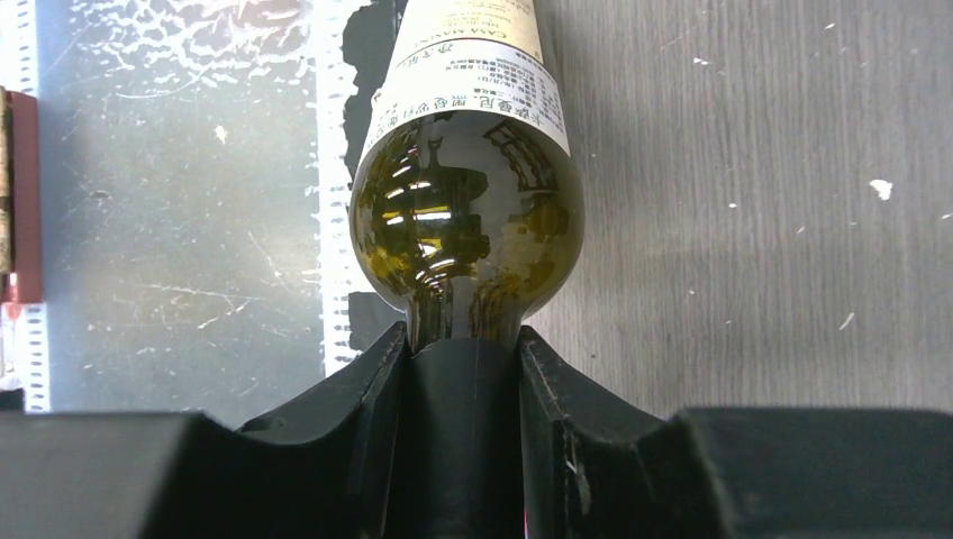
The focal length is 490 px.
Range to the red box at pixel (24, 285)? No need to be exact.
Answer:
45 cm.
